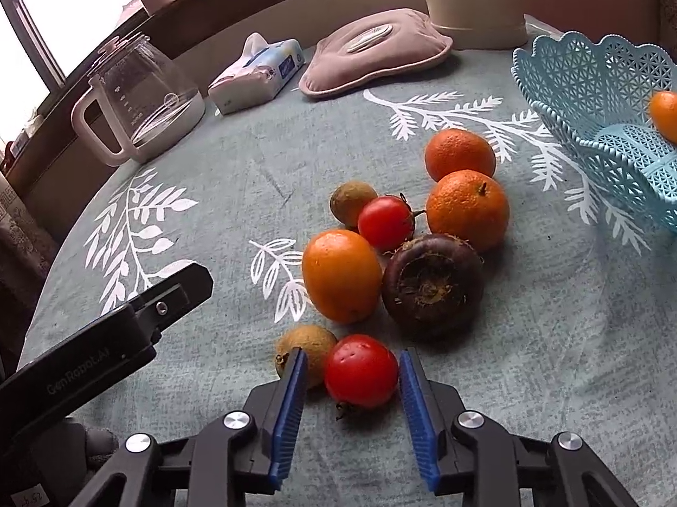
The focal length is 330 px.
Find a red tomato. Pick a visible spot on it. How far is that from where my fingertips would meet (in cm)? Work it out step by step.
Where the fingertips would meet: pixel (353, 367), depth: about 12.9 cm
Red tomato: pixel (361, 368), depth: about 11.7 cm
Ahead = object depth - fingertip depth = 11.7 - 12.9 = -1.2 cm
Right of the fingertips: about 0.3 cm
Down from the fingertips: about -0.3 cm
Straight-line distance = sqrt(ahead^2 + right^2 + down^2) = sqrt((-1.2)^2 + 0.3^2 + (-0.3)^2) = 1.3 cm
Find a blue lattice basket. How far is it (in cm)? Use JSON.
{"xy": [591, 92], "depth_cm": 17.4}
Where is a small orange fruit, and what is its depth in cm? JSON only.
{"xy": [467, 204], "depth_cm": 13.4}
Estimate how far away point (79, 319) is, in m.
0.25
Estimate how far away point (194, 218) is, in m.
0.26
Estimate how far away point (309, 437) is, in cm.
12.4
